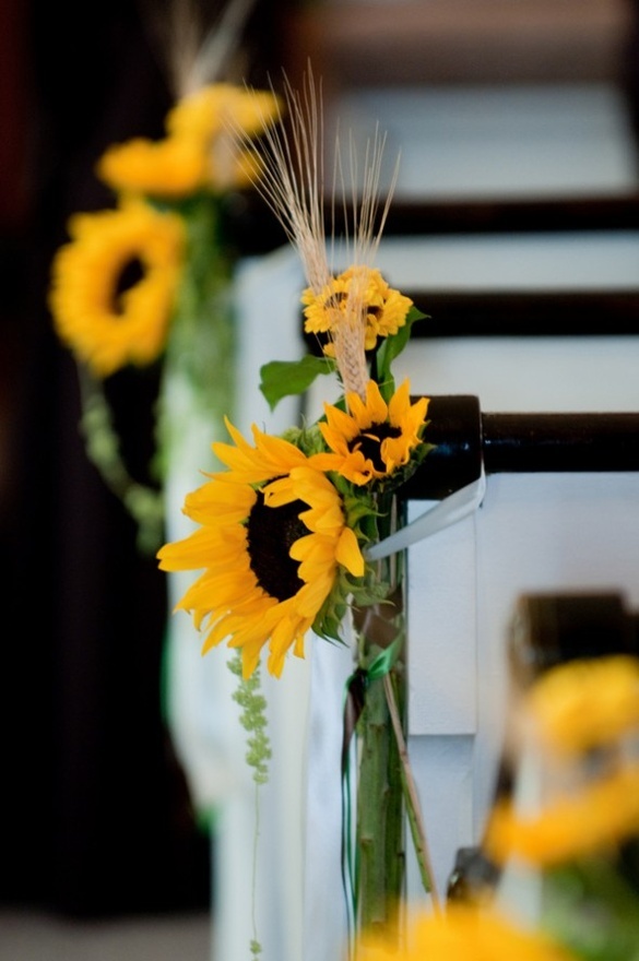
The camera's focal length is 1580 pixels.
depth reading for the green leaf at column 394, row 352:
87.5 cm.
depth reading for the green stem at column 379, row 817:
86.8 cm.
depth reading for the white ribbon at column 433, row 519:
84.7 cm.
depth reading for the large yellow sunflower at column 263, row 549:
84.8 cm.
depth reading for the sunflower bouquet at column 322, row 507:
81.8 cm.
